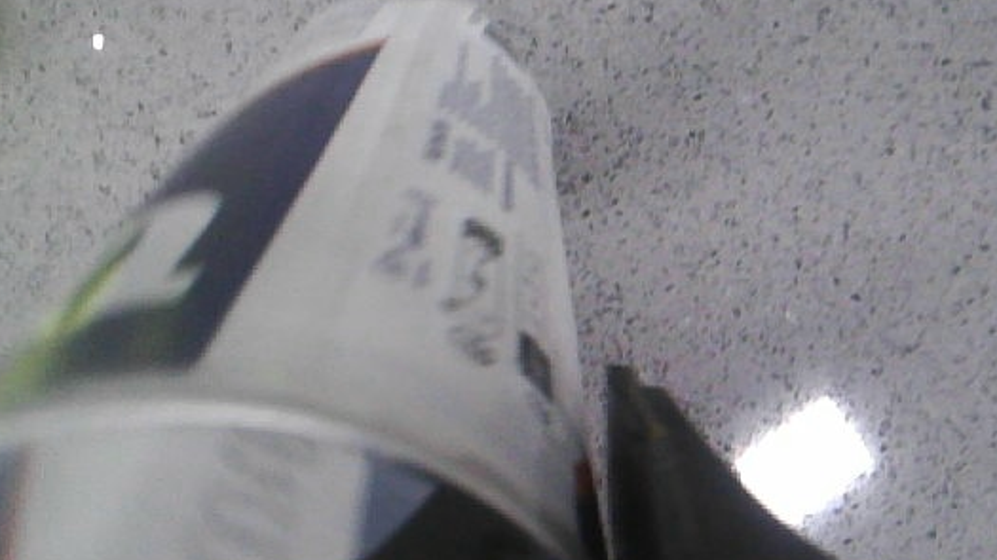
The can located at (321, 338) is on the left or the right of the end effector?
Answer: Left.
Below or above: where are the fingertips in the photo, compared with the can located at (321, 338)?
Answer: Below.
